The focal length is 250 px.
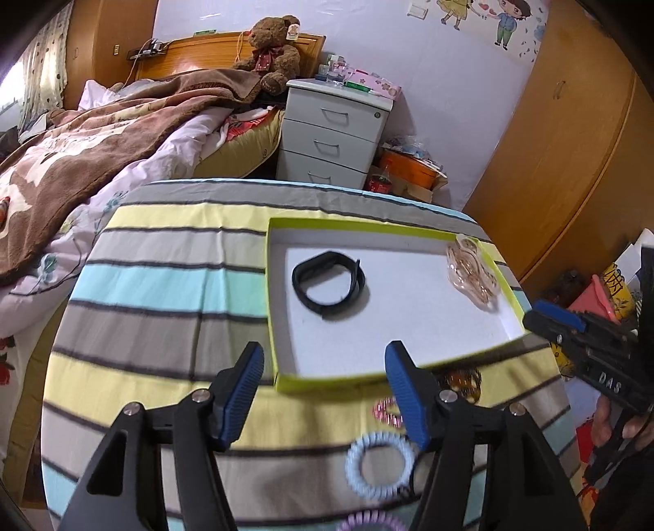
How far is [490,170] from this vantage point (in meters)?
1.026

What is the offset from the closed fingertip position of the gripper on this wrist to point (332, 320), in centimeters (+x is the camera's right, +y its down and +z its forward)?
(0.8, -0.2, 7.4)

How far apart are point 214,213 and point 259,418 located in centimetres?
22.1

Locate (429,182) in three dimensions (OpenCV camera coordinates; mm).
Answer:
(527, -489, 1097)

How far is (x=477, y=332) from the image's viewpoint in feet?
0.766

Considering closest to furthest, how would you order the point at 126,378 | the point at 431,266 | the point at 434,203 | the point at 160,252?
the point at 126,378, the point at 160,252, the point at 431,266, the point at 434,203

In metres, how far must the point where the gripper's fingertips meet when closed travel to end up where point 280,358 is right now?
0.057

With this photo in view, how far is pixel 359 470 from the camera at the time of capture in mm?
130

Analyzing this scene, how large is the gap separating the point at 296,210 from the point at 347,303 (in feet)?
0.473

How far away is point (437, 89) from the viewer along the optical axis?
2.987 ft

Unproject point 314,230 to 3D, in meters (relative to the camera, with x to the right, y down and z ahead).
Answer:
(-0.009, -0.050, 0.246)

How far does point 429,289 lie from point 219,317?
211mm

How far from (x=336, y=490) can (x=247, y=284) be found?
177mm

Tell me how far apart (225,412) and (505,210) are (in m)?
1.151

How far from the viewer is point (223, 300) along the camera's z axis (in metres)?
0.195

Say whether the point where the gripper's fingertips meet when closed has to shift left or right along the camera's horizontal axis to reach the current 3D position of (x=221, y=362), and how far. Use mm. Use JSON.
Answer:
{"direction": "left", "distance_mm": 72}

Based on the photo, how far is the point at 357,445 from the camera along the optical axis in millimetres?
140

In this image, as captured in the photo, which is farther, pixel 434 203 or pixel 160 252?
pixel 434 203

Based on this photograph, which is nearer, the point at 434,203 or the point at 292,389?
the point at 292,389

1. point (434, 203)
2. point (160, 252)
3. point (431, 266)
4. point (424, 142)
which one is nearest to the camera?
point (160, 252)

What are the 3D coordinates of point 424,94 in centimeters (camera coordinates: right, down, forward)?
(52.1, -96.1, 95.2)

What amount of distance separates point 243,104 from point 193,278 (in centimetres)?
89.3

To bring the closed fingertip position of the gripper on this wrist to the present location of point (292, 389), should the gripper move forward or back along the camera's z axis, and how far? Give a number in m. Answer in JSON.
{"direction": "forward", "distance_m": 0.028}

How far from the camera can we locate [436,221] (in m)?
0.361

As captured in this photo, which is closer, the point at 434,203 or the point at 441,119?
the point at 441,119

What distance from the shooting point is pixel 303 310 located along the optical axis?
205mm

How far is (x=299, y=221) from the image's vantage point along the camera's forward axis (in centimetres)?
23.4
